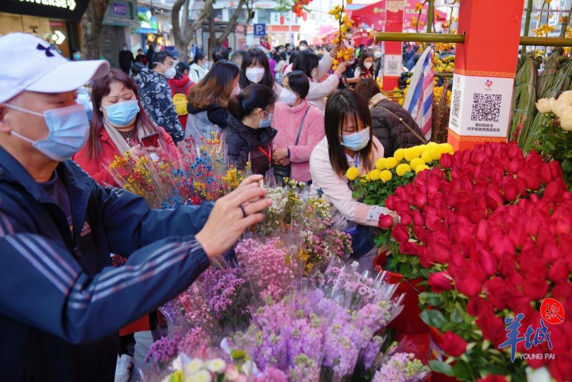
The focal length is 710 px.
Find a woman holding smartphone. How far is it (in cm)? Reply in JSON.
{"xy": [119, 128], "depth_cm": 257.4}
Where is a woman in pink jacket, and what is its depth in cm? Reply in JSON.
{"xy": [342, 157], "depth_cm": 231.8}
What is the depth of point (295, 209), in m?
1.984
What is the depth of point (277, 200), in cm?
194.3
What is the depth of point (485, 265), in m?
1.477
